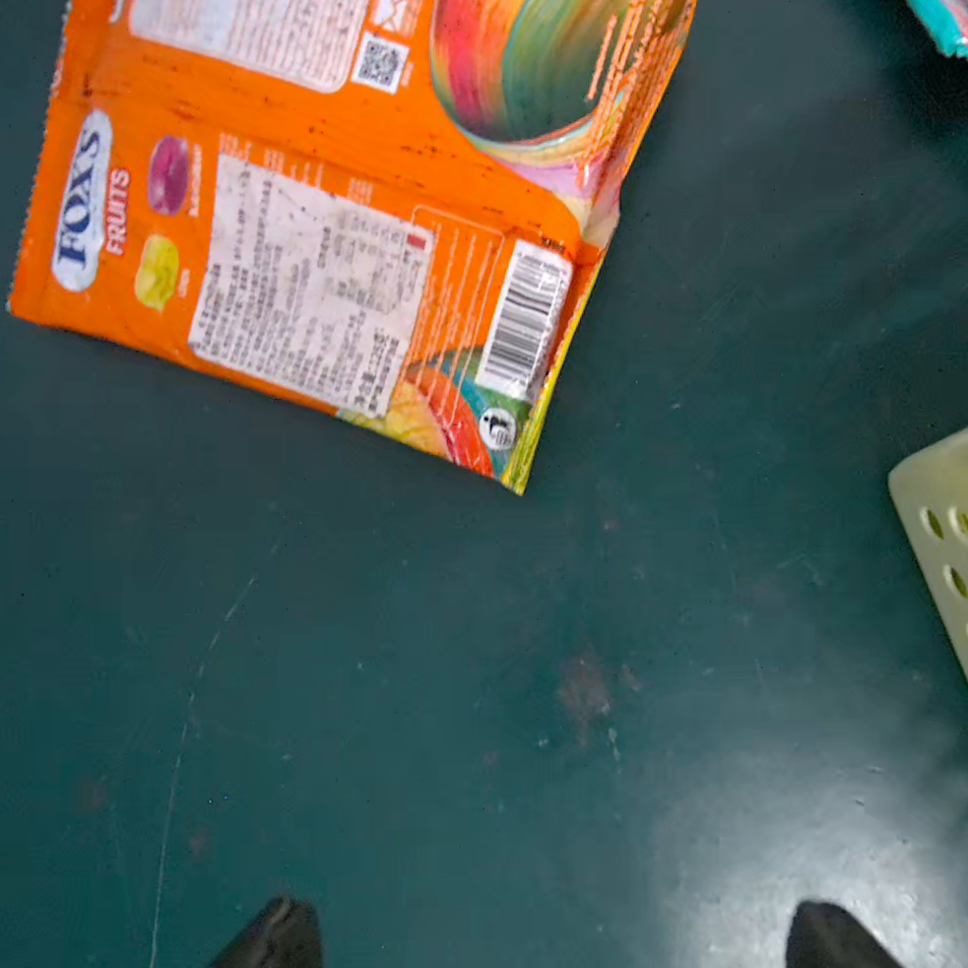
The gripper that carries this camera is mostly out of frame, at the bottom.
relative position of the orange packet seen at 324,209 wrt fingertips in gripper coords
Answer:
Left by 6.0 cm, up by 8.8 cm, forward by 13.2 cm.
